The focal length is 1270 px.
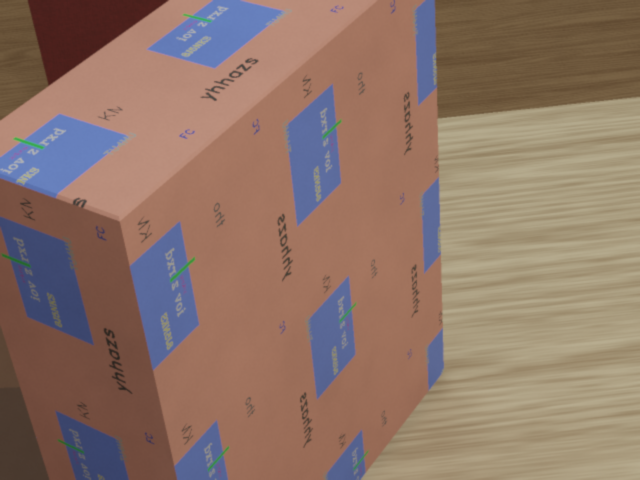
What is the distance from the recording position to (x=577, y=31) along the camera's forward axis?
7.268 ft

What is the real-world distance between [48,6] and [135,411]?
63.94 inches

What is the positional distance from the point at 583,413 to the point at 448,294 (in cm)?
9.1

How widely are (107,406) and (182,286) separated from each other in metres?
0.051

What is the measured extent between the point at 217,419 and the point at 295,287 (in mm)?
49

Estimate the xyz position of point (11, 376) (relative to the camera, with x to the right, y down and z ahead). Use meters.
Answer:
(-0.135, 0.060, 0.554)

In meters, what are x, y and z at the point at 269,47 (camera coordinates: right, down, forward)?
(-0.015, -0.057, 0.375)

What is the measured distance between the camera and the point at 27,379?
1.283 feet

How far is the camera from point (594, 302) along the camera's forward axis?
56.4cm

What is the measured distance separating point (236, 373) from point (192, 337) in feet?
0.105

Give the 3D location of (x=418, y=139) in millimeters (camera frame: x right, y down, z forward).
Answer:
(35, -35, 448)

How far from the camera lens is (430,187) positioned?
18.45 inches

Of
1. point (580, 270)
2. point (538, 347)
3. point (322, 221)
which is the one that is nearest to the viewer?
point (322, 221)

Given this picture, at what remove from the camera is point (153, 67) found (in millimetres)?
371

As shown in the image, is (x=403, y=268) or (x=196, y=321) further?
(x=403, y=268)

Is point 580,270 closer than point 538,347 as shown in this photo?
No

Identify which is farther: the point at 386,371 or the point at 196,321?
the point at 386,371

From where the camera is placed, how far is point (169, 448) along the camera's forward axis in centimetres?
36.6

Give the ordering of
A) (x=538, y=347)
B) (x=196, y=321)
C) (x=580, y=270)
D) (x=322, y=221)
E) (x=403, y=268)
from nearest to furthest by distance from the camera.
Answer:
1. (x=196, y=321)
2. (x=322, y=221)
3. (x=403, y=268)
4. (x=538, y=347)
5. (x=580, y=270)

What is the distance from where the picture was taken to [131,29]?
0.390 metres

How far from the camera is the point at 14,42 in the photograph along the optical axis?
7.693 ft

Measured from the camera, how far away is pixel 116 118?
35.1 centimetres

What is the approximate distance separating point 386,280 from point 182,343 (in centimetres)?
12.2
